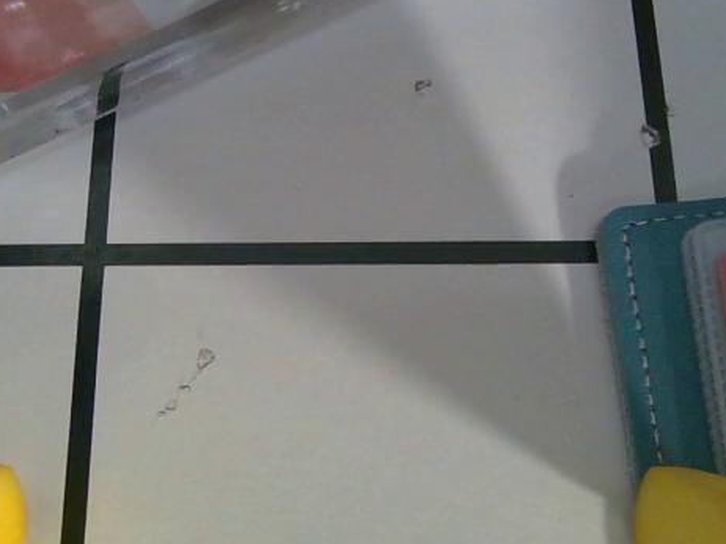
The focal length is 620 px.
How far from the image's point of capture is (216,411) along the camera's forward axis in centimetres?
10.1

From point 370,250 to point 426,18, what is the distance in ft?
0.151

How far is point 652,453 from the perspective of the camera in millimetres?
99

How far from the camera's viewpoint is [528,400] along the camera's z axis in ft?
0.339

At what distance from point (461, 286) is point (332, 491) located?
40 millimetres

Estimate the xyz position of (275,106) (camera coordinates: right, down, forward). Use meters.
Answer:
(-0.016, -0.030, 0.112)

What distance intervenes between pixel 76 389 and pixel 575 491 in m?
0.083

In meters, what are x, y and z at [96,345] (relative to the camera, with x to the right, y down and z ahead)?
(-0.045, 0.012, 0.102)

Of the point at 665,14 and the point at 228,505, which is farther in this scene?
the point at 665,14

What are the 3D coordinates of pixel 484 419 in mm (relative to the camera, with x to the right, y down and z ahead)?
(20, 24, 102)

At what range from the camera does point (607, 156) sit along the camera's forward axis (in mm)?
112

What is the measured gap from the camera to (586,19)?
11.8 cm

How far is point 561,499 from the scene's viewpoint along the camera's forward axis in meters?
0.100

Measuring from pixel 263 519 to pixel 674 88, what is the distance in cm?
10.4

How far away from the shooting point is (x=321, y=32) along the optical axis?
0.380 ft

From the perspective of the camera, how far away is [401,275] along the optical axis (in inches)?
4.20

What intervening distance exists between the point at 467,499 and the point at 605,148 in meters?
0.065

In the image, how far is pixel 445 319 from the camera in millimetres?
105
